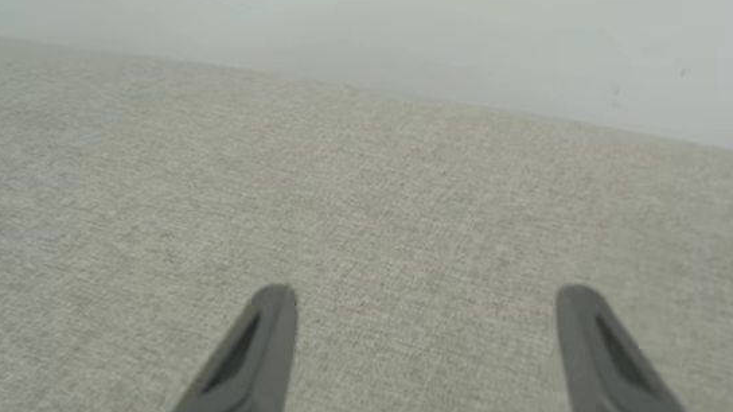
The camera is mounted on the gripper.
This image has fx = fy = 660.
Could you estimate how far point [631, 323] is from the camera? 17.7 centimeters.
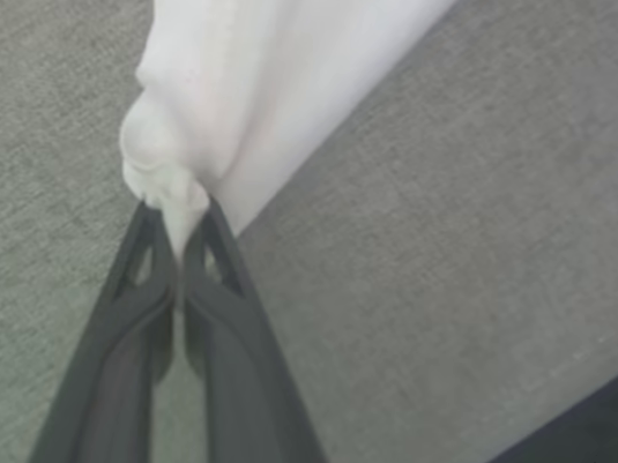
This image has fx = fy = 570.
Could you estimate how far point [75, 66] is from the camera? 10.4 centimeters.
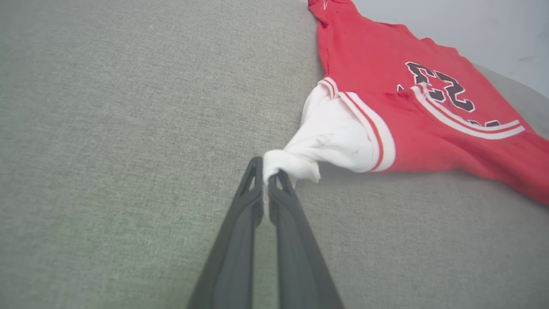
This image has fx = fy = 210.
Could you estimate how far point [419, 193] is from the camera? 17.4 centimeters.
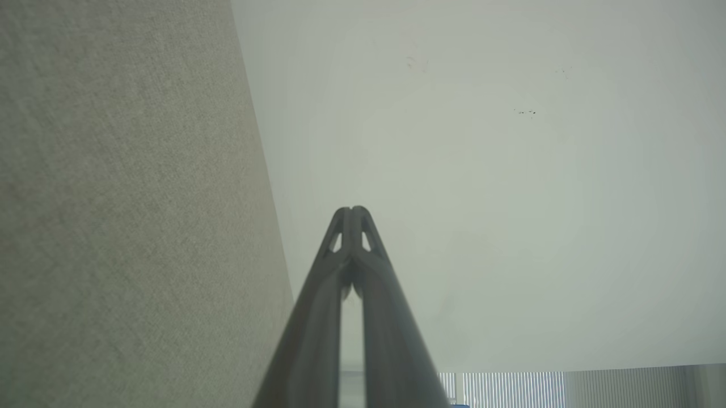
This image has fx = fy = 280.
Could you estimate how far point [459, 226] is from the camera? 74.6 centimeters.
